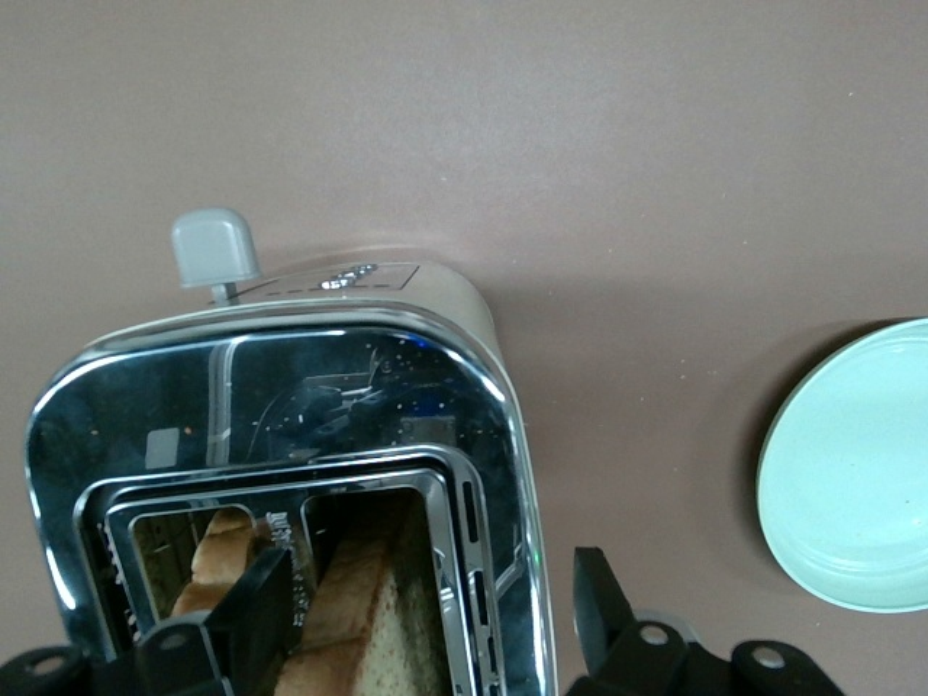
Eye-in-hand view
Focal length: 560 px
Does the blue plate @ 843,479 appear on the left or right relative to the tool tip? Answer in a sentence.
In the photo, the blue plate @ 843,479 is found to the right of the gripper.
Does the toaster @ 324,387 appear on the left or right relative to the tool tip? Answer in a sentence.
In the photo, the toaster @ 324,387 is found to the left of the gripper.
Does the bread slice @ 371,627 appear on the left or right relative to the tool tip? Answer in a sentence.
In the photo, the bread slice @ 371,627 is found to the left of the gripper.
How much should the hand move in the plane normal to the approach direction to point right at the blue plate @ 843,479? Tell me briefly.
You'd move 10.0 inches right and 1.4 inches down.
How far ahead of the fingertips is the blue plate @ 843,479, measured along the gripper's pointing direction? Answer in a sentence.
The approach-axis offset between the TCP and the blue plate @ 843,479 is 7.7 inches.
